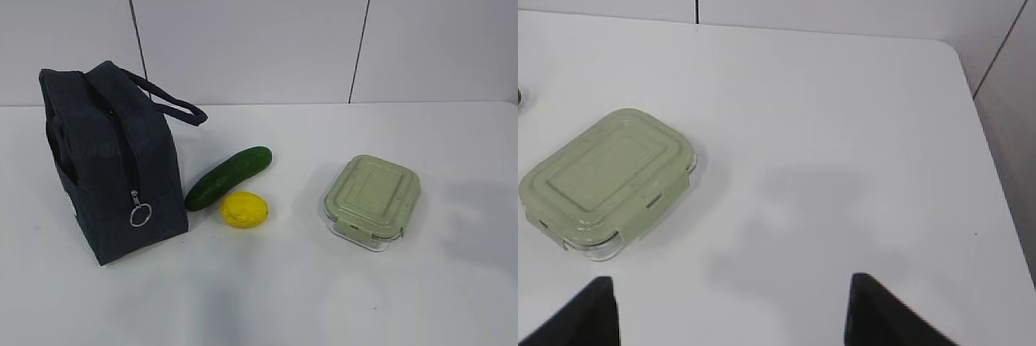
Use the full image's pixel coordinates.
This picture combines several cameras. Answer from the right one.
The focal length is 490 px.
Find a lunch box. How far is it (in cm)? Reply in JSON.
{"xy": [608, 179], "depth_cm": 41.6}
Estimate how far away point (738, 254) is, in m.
0.445
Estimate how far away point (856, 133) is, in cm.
54.2
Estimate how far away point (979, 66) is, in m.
0.675
